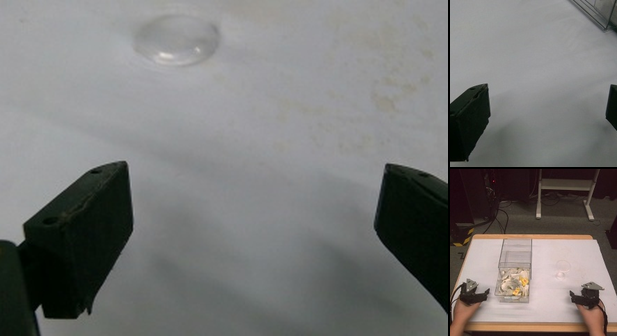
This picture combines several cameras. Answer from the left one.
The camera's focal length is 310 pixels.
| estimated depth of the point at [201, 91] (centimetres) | 15.4 |
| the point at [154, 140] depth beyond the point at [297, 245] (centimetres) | 2.4 |
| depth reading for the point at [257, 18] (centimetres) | 18.4 |
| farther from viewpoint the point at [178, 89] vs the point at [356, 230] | point at [178, 89] |
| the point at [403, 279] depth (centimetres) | 10.9 |
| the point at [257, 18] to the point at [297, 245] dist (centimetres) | 13.9 |
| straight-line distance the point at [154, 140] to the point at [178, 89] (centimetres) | 3.3 |
